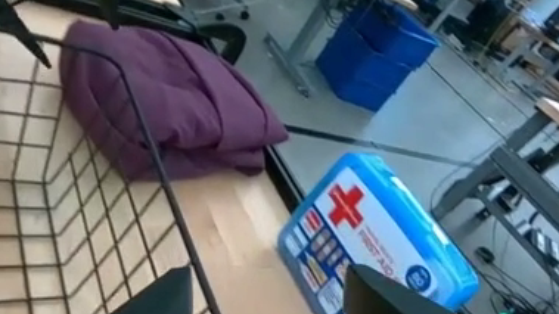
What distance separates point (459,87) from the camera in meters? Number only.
5.10
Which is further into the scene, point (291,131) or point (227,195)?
point (291,131)
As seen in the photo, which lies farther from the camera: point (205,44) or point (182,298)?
point (205,44)
